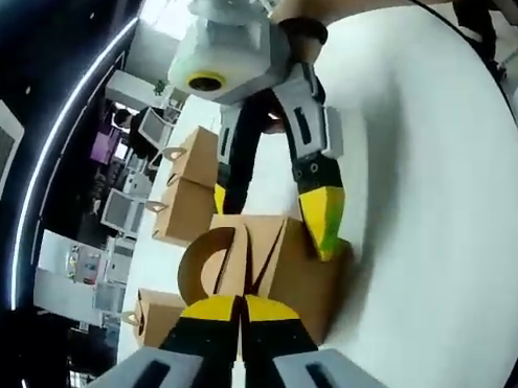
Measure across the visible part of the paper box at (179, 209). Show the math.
True size ≈ 10.5 cm
Opposite edges: (167, 242), (190, 181)
Size in pixels = √((190 - 167)² + (242 - 181)²) = 65 px
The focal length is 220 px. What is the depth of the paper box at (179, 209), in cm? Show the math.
Depth = focal length · true size / size in pixels = 220 · 10.5 / 65 = 35.5 cm
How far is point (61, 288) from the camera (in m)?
3.42
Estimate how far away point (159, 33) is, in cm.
402.9
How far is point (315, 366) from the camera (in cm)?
4.7
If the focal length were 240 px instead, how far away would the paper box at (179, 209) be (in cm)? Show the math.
Depth = focal length · true size / size in pixels = 240 · 10.5 / 65 = 38.8 cm
